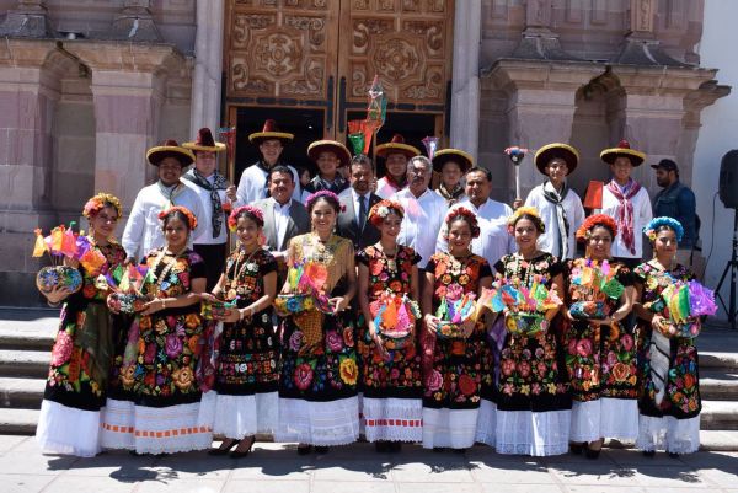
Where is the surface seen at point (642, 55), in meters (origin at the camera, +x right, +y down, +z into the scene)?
(3.09, -2.16, 8.72)

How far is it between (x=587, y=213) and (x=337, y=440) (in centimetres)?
395

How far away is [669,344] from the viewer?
5.10m

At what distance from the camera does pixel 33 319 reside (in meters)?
7.48

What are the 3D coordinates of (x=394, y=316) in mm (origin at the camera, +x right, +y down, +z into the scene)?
(158, 440, 4844)

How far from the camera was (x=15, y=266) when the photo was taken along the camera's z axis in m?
8.38

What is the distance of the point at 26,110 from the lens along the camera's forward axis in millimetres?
8398

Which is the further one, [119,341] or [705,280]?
[705,280]

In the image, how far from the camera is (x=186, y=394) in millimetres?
4812

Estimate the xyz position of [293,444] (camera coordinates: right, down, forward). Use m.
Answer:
(-0.52, 1.35, 5.28)

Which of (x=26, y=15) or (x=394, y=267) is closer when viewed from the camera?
(x=394, y=267)

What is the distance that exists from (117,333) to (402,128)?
5.66 meters

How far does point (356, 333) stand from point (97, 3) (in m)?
5.84

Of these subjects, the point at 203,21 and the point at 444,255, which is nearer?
the point at 444,255

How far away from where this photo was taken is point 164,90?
888 centimetres

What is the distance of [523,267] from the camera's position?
198 inches

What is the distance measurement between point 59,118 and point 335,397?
5.78 meters

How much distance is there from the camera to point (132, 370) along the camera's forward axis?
477cm

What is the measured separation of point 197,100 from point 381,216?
4.57m

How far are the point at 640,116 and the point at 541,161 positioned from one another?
8.97ft

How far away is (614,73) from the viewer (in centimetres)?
850
